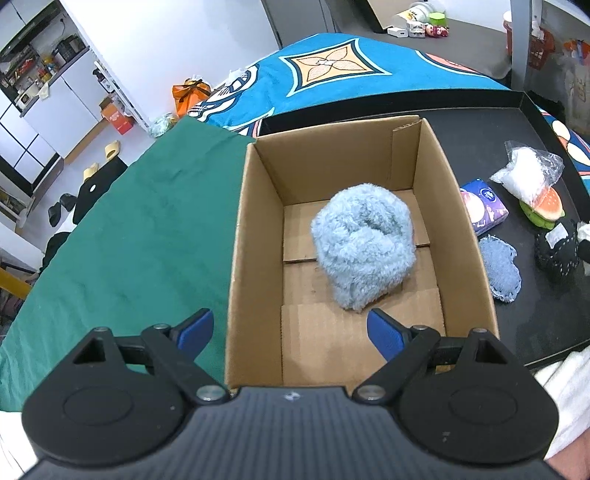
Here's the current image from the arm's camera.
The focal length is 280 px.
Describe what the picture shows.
A black gripper with blue tips is held over an open cardboard box containing a fluffy light blue item, next to a black tray of assorted objects on a table covered with green and blue patterned cloth.
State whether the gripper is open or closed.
open
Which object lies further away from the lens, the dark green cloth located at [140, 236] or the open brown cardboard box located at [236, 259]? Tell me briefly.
The dark green cloth is deeper.
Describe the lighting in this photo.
bright and fairly even
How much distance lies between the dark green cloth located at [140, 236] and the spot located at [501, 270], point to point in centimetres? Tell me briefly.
Best guess: 46.1 cm.
